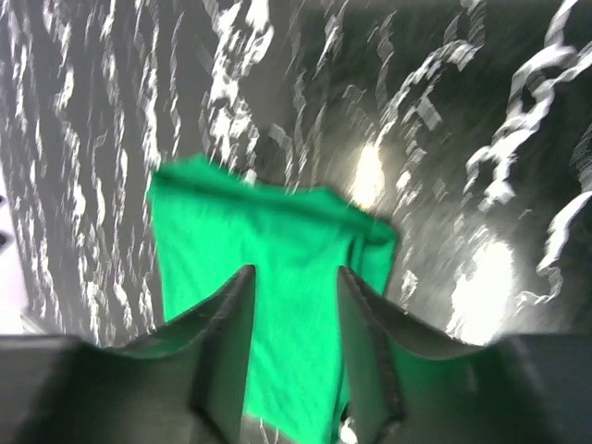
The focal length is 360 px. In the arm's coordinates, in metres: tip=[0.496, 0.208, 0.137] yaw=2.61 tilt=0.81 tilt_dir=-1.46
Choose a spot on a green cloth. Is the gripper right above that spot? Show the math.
Green cloth: at (216, 222)
Where the gripper would land: (394, 214)
Error right in the image ≈ -0.148 m
Error up in the image ≈ -0.019 m
Image right, in the arm's axes = (cos(yaw), sin(yaw)) = (cos(2.61), sin(2.61)) = (-0.862, 0.507)
Image up, in the arm's axes = (-sin(yaw), cos(yaw)) = (-0.507, -0.862)
Move = error right × image right + error up × image up = -0.148 × (-0.862, 0.507) + (-0.019) × (-0.507, -0.862) = (0.137, -0.059) m
Target = tip + move = (0.496, 0.208) + (0.137, -0.059) = (0.633, 0.149) m
Distance to move = √(0.137² + (-0.059)²) = 0.149 m
Lined up (within 0.02 m)? 0.149 ≥ 0.02, so no
